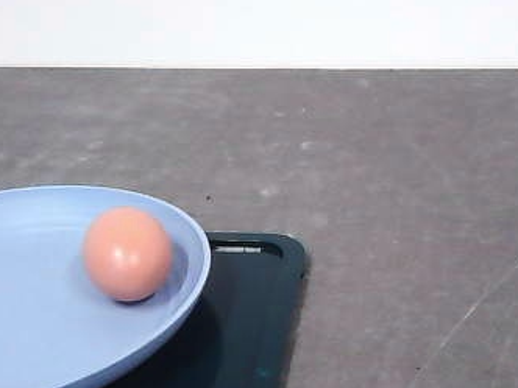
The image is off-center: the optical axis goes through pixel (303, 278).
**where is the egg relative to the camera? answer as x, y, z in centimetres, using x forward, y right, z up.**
(33.8, -8.5, 1.6)

